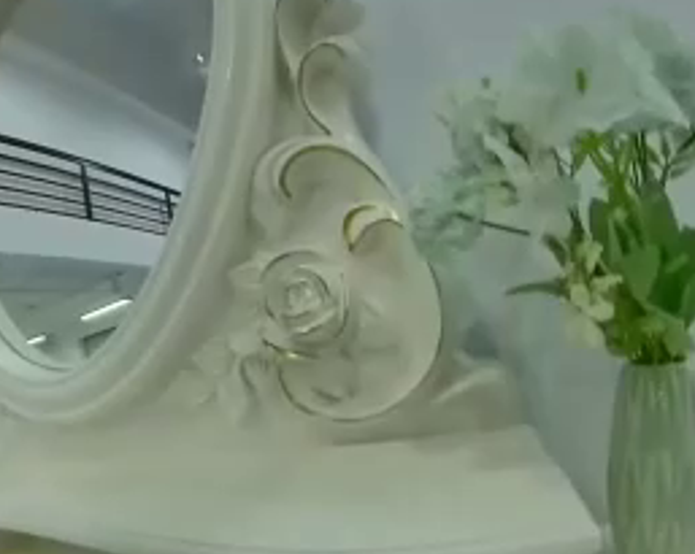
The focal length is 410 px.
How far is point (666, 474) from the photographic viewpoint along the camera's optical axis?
0.497 ft

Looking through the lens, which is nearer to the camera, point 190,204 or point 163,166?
point 190,204

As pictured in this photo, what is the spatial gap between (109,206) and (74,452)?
4.804 metres

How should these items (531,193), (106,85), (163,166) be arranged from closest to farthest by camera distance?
(531,193) < (106,85) < (163,166)

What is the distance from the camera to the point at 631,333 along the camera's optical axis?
155 millimetres

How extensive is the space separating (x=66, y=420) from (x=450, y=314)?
0.344 meters

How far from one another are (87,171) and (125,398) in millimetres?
4861

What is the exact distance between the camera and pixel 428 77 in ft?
0.934

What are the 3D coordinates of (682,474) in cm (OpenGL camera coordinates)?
(16.0, -8.0, -14.8)

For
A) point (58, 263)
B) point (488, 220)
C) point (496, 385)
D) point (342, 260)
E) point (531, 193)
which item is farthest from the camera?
point (58, 263)

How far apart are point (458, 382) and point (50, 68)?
5.478 metres

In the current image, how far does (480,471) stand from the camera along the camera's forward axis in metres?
0.170

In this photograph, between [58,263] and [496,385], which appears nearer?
[496,385]

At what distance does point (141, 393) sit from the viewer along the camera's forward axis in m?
0.292

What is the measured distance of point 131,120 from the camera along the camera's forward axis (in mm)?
4643

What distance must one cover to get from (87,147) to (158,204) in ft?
3.559

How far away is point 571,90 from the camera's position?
12.5cm

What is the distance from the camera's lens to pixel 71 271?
3.917 m

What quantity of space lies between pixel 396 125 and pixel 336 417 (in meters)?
0.198

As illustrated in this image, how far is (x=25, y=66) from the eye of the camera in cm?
363.1

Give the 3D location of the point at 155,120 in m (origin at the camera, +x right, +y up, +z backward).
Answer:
(-2.275, 2.023, -4.794)

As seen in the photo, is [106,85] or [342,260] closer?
[342,260]

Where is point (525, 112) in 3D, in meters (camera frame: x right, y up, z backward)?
(0.062, 0.060, -0.143)
